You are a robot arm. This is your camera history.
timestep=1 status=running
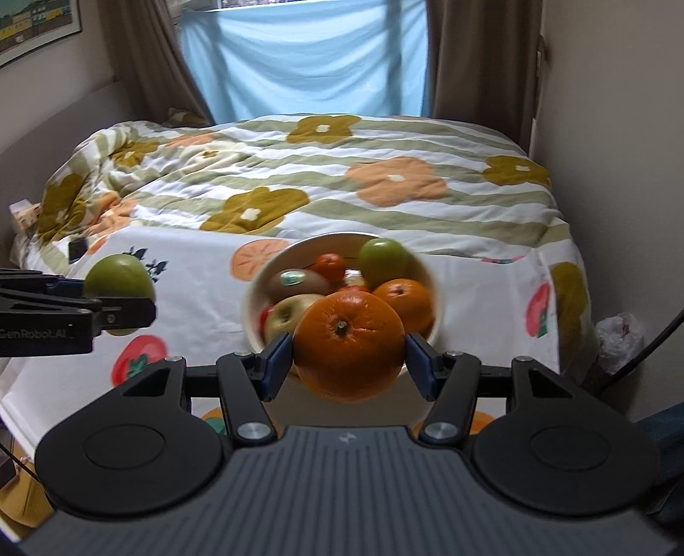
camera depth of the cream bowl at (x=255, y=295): 31.7cm
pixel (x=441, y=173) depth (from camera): 87.5cm
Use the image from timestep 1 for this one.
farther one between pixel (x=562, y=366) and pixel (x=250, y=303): Pixel (x=562, y=366)
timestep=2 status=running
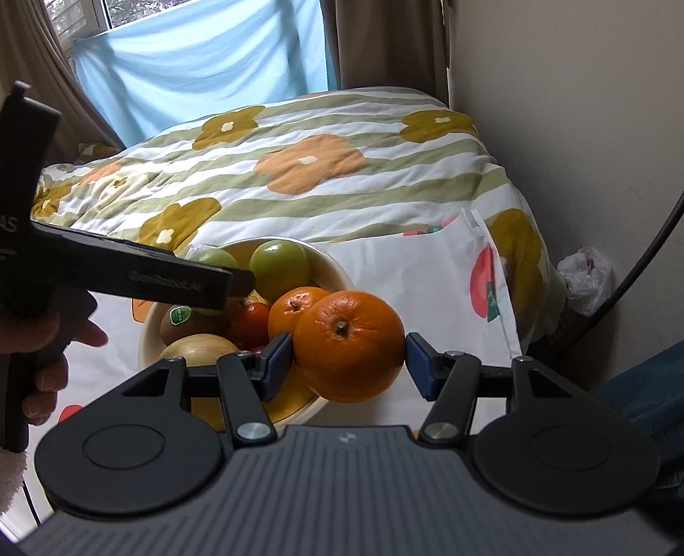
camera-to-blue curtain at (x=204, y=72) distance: 119.2cm
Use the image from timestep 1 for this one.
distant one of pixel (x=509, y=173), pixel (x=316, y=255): Pixel (x=509, y=173)
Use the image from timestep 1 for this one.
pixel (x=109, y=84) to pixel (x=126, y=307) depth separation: 102.2cm
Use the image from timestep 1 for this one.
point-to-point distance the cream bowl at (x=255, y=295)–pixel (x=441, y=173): 73.1cm
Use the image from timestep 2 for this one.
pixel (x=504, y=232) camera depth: 51.9cm
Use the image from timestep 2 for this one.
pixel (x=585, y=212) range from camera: 58.7cm
